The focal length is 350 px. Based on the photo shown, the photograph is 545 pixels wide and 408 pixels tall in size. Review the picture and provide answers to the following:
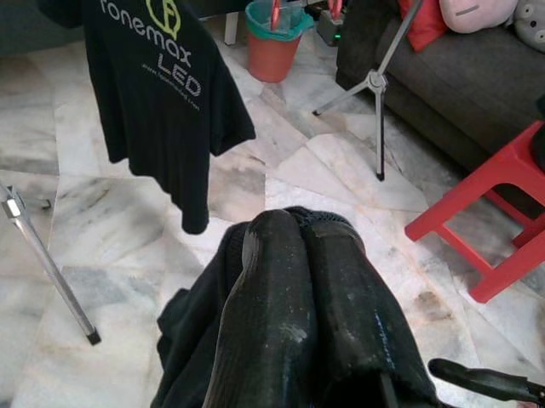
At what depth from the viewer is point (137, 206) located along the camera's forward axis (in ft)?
3.417

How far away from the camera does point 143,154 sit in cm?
77.0

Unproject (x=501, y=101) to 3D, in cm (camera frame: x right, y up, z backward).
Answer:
(76.5, 35.1, -115.3)

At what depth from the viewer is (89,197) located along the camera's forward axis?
1.030 meters

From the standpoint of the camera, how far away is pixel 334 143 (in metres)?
1.371

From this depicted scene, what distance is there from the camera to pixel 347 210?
3.913 feet

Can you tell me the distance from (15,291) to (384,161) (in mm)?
1268

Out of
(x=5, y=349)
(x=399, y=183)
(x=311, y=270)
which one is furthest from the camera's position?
(x=399, y=183)

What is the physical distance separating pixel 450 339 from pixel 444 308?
96 millimetres

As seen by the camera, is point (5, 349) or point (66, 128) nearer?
point (5, 349)

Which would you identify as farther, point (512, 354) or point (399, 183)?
point (399, 183)

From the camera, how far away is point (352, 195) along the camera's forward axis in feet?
4.056

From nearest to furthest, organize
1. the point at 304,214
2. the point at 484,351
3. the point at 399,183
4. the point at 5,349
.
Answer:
the point at 304,214, the point at 5,349, the point at 484,351, the point at 399,183

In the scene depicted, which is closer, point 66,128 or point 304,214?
point 304,214

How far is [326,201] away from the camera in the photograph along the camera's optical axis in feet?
3.930

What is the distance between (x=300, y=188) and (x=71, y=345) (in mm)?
798

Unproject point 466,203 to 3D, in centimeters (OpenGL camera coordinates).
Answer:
(57.1, 0.3, -102.1)

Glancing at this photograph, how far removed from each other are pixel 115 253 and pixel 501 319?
3.947 feet

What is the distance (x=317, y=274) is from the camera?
0.214ft

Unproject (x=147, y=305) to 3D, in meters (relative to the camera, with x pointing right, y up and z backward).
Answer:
(-0.333, -0.263, -0.887)

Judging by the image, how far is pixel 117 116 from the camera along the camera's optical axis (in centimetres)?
73.5

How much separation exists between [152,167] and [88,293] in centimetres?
37.9

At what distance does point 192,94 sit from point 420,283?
0.914m
